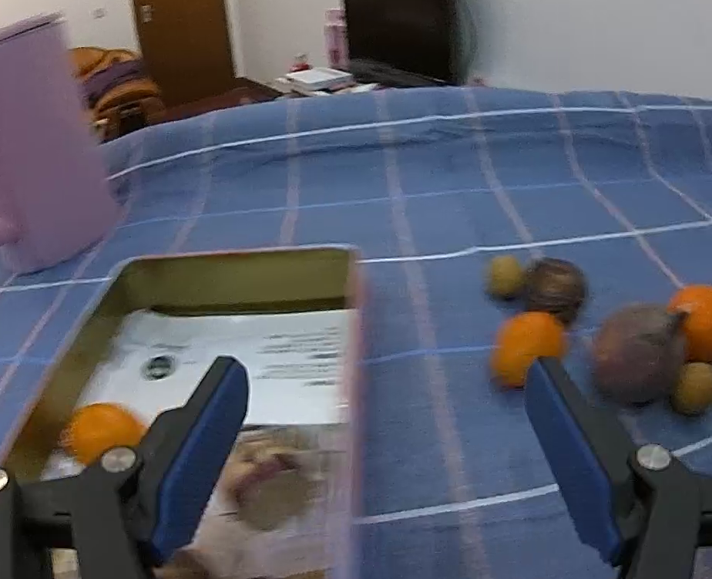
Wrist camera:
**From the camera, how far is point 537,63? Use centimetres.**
133

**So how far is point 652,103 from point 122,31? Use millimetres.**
4172

